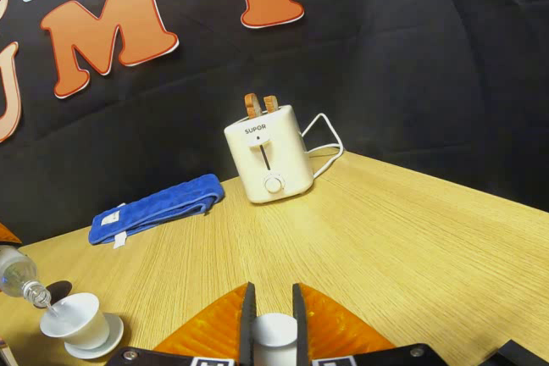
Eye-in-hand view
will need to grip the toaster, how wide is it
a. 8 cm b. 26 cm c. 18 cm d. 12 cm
d
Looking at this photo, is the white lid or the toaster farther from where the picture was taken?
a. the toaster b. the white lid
a
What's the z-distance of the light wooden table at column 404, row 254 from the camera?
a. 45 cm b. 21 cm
b
